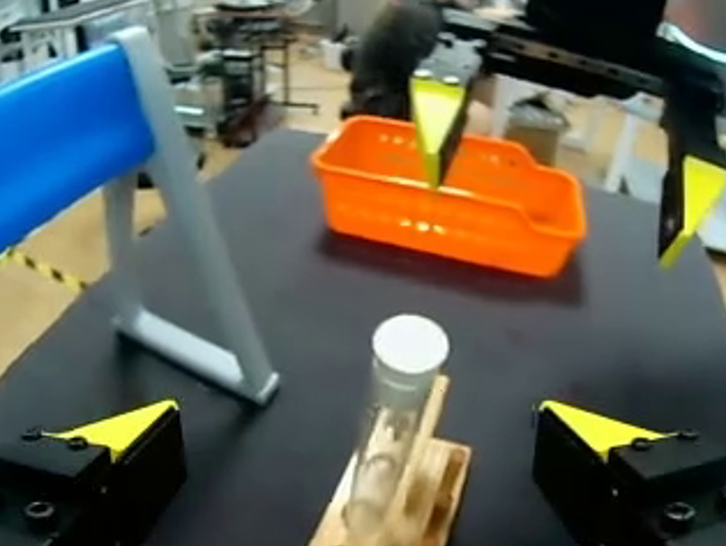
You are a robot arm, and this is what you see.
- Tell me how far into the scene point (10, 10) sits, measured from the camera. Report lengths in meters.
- I'd estimate 3.118 m.
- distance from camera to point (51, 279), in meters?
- Roughly 1.577 m.
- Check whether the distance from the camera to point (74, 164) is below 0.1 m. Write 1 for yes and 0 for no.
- 0
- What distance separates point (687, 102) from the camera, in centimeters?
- 17.5 cm from the camera.
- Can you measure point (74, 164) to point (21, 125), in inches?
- I'd say 1.4 in.
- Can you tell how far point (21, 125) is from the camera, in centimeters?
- 17.8 cm from the camera.
